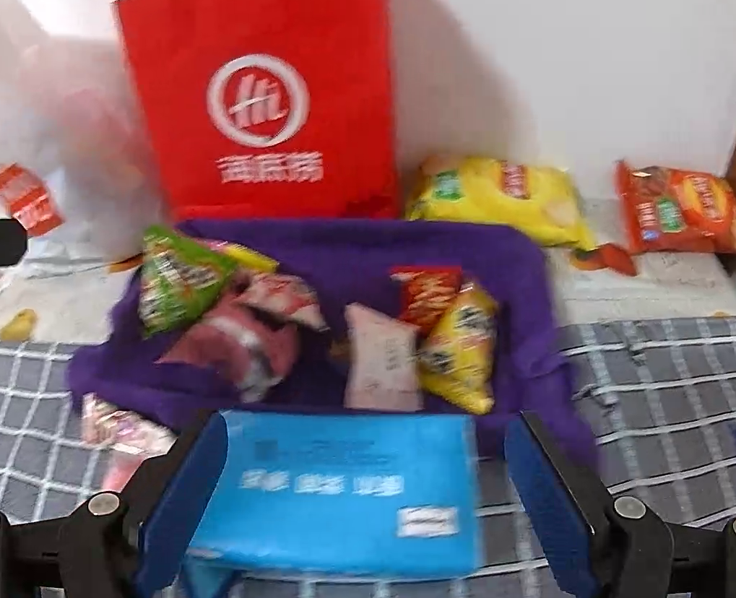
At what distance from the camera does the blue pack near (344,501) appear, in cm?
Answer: 20.0 centimetres
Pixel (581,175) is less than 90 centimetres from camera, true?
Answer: yes
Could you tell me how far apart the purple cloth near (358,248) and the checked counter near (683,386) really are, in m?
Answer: 0.312 metres
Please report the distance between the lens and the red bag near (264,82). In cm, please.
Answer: 32.4 centimetres
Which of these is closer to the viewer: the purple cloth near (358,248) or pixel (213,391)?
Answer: pixel (213,391)
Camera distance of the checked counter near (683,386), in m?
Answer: 0.290 metres
